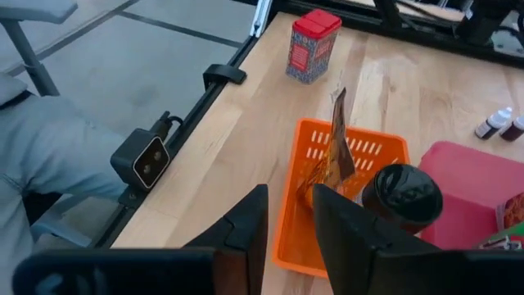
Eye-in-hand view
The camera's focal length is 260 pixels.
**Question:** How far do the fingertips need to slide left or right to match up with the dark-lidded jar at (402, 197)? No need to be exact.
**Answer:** Right: 3 inches.

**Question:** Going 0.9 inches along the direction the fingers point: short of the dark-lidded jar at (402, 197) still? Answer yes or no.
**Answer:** Yes.

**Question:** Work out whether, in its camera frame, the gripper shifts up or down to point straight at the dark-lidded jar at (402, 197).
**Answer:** Down.

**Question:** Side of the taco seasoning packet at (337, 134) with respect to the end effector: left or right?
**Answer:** Right.

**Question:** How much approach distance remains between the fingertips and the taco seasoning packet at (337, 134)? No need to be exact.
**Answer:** 3 inches.

